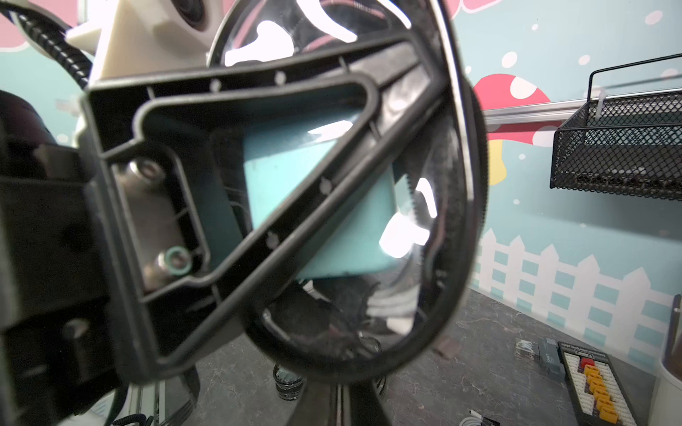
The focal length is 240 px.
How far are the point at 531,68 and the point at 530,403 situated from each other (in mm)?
565

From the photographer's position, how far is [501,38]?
19.52 inches

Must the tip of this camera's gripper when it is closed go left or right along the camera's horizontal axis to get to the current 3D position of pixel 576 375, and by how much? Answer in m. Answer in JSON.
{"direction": "right", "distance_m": 0.410}

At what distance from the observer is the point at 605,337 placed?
18.77 inches

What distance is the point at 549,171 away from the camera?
0.49 metres

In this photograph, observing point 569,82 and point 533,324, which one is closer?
point 569,82

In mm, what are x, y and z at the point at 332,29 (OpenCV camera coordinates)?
(-1, -43, 63)

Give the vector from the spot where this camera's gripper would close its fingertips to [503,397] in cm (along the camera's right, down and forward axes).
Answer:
(28.7, 25.3, 31.1)

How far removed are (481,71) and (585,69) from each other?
6.90 inches

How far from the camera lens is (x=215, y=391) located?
0.48 metres

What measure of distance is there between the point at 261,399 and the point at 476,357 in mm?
428

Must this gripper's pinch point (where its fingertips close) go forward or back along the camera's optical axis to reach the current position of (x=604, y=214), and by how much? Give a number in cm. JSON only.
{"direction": "forward", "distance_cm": 34.1}

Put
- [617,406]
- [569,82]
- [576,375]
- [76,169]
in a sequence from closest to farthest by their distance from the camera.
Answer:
[76,169] < [617,406] < [576,375] < [569,82]

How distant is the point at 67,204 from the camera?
2.01 inches

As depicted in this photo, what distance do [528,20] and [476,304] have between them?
0.58m

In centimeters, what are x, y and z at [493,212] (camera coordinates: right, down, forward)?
(39.5, 1.3, 59.5)

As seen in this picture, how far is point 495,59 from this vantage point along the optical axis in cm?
51.3

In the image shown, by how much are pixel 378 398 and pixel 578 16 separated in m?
0.63

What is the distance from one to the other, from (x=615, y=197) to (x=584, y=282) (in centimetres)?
16.9

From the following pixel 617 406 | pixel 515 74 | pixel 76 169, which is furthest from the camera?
pixel 515 74

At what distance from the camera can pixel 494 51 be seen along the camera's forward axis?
0.51 metres

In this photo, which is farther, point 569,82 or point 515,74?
point 515,74

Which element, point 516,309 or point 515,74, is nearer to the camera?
point 515,74

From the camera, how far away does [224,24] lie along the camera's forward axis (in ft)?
0.23

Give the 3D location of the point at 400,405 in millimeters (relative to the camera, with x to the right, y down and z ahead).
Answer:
(115, 324, 416)

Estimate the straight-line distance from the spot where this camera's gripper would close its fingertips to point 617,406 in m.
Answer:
0.55

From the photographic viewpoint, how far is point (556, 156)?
1.088ft
